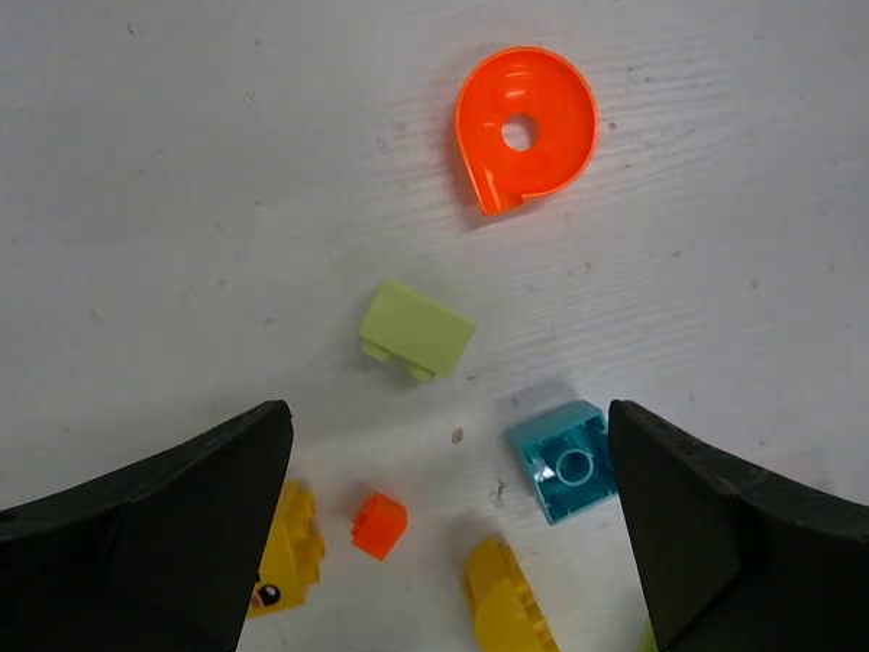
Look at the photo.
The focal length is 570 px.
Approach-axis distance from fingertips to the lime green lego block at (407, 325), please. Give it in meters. 0.034
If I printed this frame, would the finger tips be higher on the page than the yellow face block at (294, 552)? Yes.
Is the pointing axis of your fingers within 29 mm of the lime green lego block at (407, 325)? Yes.
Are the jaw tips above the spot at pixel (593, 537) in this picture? Yes.
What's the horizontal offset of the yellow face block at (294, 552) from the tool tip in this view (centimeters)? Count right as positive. -5.0
